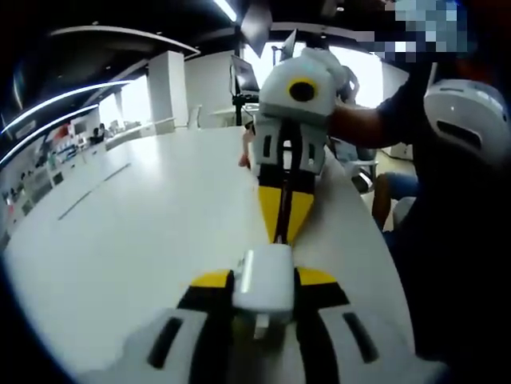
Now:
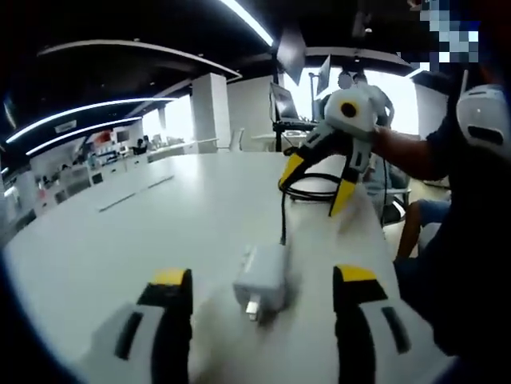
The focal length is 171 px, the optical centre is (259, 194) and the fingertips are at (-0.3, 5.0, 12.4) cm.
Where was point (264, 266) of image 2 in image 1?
[266, 282]
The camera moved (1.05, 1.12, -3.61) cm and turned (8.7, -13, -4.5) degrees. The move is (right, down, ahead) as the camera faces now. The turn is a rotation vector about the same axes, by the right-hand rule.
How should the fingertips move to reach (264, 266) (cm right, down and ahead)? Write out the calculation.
Match in image 1: (266, 282)
Lens distortion: small
Without the rotation = (266, 282) rotated by (-8.7, 13, 4.5) degrees = (300, 324)
Parallax in y = 324 − 266 = 58 px
Pixels from centre = 324 − 194 = 130 px
Depth = (focal length × move down − pixels from centre × move ahead) ÷ parallax = (171 × 1.12 − 130 × (-3.61)) ÷ 58 = (191.52 − (-469.3)) ÷ 58 = 660.82 ÷ 58 = 11.4 cm
Right of the camera ≈ 0.3 cm
Down from the camera ≈ 5.1 cm
From the fingertips = (right, down, depth) − fingertips = (0.3, 5.1, 11.4) − (-0.3, 5.0, 12.4) = (0.6, 0.1, -1.0) cm
If I closed now, would that point be between the fingertips? yes
